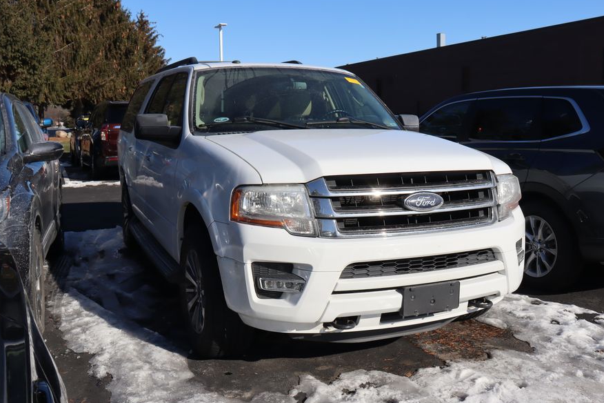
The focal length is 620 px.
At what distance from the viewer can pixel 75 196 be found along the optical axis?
11968 millimetres

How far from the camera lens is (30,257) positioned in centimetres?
400

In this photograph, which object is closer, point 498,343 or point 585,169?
point 498,343

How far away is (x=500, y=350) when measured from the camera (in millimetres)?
4039

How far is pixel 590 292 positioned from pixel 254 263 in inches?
138

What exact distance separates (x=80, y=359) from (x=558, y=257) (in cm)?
383

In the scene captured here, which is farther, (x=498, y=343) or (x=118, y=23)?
(x=118, y=23)

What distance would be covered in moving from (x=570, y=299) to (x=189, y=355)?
126 inches

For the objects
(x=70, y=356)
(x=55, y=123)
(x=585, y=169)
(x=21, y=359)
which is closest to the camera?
(x=21, y=359)

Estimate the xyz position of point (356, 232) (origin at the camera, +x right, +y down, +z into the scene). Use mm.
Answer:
(291, 167, 3314)

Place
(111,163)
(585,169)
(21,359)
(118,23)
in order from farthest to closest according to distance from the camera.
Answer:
(118,23)
(111,163)
(585,169)
(21,359)

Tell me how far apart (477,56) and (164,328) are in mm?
29489

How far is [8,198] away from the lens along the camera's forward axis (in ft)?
13.1

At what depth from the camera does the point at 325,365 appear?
385cm

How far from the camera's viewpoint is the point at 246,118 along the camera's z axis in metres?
4.51

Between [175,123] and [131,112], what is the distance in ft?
7.54

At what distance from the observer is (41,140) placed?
6693 millimetres

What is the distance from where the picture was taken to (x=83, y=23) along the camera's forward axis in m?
26.2

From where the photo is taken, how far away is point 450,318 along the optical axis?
3.60 metres

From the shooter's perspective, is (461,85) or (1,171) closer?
(1,171)

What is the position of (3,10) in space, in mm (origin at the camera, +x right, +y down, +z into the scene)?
(-9458, -6055, 19906)

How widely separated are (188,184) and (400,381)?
1.75 m

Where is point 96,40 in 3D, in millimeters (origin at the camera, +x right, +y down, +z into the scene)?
(-8938, -7016, 27357)
